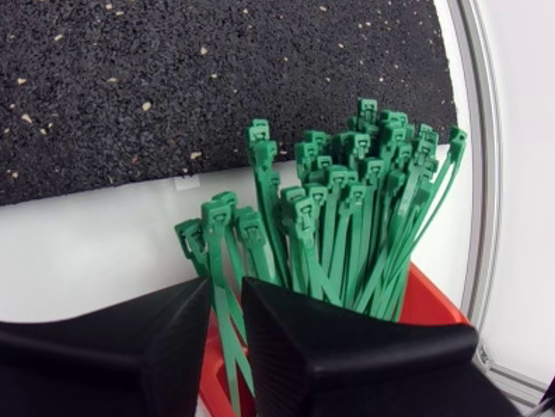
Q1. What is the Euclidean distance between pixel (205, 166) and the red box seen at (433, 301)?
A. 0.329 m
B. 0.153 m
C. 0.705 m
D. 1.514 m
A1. B

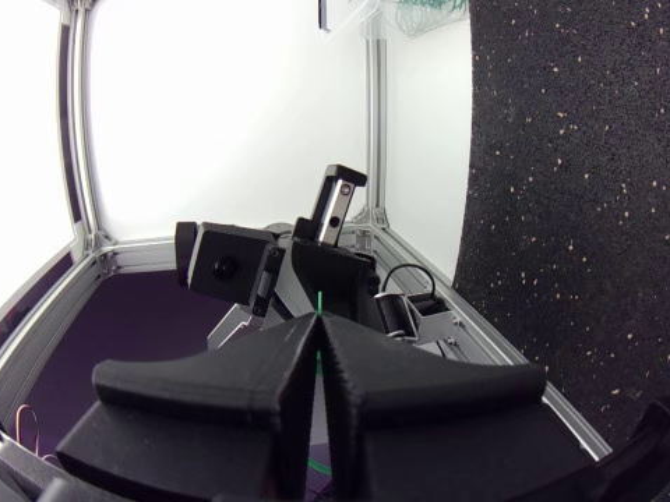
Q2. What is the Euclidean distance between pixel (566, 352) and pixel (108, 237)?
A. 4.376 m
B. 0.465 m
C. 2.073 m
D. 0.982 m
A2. D

